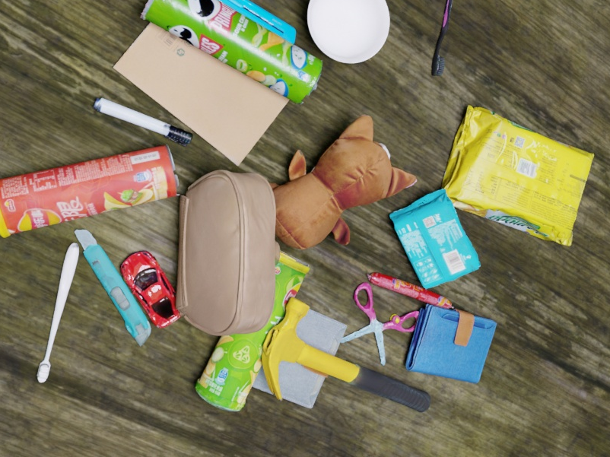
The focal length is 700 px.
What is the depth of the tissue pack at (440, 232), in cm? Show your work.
Edges: (415, 201), (454, 279)
Physical span ≈ 13.0 cm
Span in pixels = √((454 − 415)² + (279 − 201)²) = 87 px
Distance = focal length × physical span / span in pixels = 700 × 13.0 / 87 = 104.6 cm
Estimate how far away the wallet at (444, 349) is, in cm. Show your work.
Edges: (412, 335), (487, 353)
Physical span ≈ 11.8 cm
Span in pixels = √((487 − 412)² + (353 − 335)²) = 77 px
Distance = focal length × physical span / span in pixels = 700 × 11.8 / 77 = 107.3 cm
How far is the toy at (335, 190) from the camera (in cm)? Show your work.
Edges: (275, 235), (387, 150)
Physical span ≈ 19.2 cm
Span in pixels = √((387 − 275)² + (235 − 150)²) = 141 px
Distance = focal length × physical span / span in pixels = 700 × 19.2 / 141 = 95.3 cm
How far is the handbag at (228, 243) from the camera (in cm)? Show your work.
Edges: (227, 170), (221, 336)
Physical span ≈ 21.1 cm
Span in pixels = √((227 − 221)² + (336 − 170)²) = 166 px
Distance = focal length × physical span / span in pixels = 700 × 21.1 / 166 = 89.0 cm
